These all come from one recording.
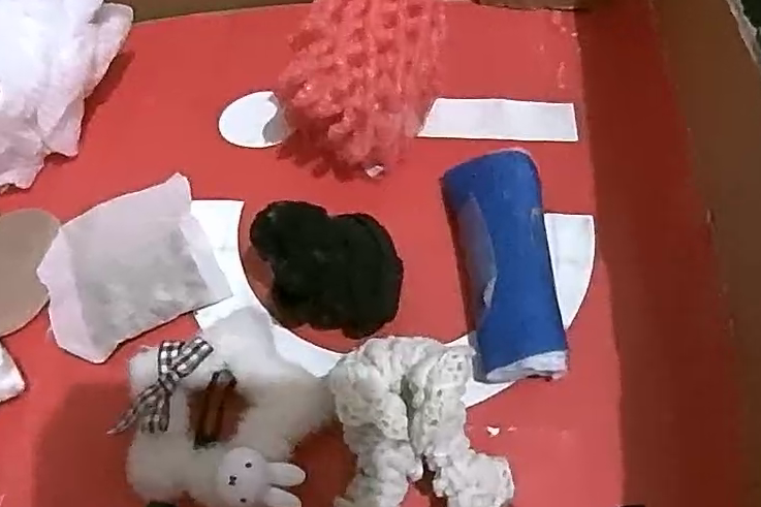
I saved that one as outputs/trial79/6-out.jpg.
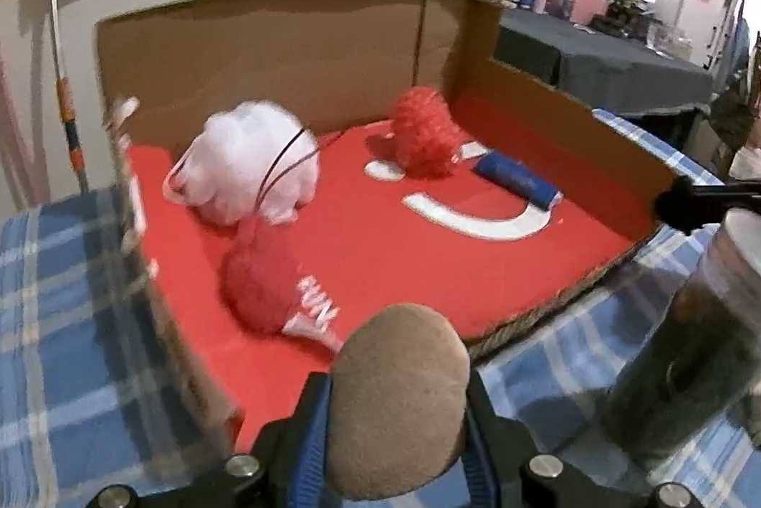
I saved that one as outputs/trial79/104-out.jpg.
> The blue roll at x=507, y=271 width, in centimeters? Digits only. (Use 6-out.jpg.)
2.6
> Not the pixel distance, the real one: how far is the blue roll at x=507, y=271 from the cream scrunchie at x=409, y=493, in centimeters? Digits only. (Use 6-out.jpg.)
6.8
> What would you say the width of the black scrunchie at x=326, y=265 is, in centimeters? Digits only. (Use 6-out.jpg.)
4.2
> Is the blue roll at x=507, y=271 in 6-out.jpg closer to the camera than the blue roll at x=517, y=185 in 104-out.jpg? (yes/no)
Yes
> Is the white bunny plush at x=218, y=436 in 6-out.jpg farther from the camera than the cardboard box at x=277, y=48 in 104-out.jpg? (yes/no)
No
